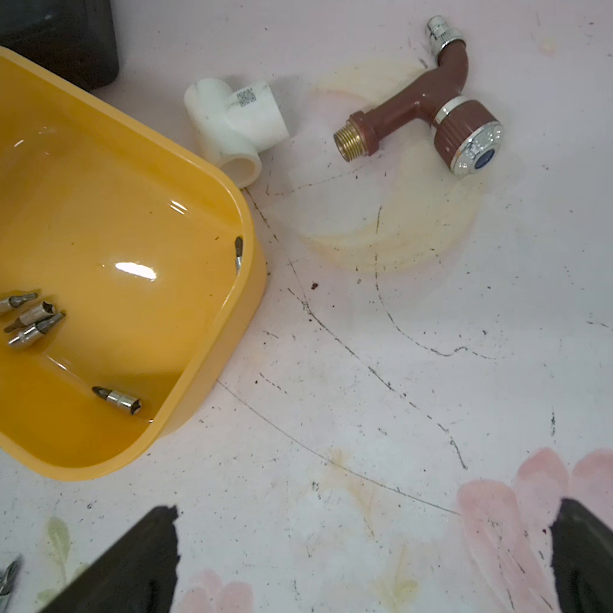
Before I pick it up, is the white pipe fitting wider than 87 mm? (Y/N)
N

